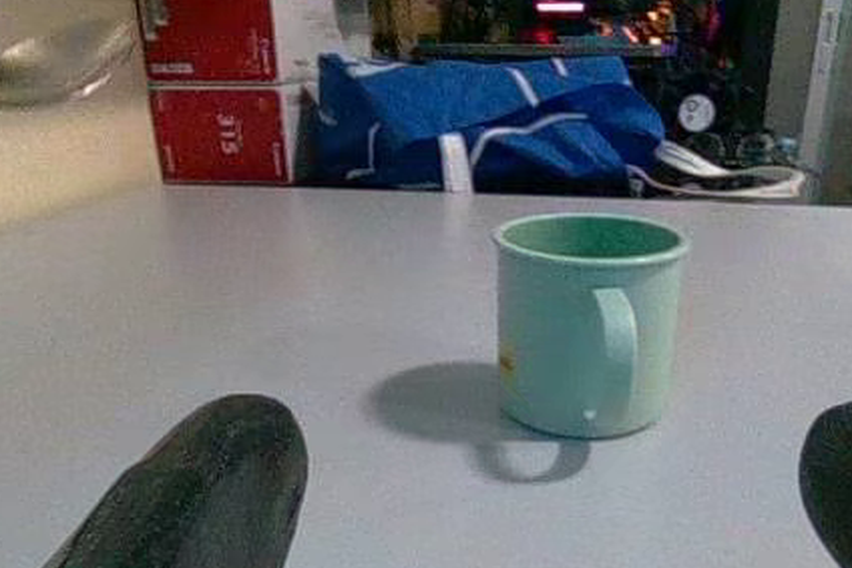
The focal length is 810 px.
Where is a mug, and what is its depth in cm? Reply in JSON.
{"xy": [587, 290], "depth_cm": 31.3}
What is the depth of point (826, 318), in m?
0.485
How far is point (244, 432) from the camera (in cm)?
8.7
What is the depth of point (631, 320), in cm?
31.7
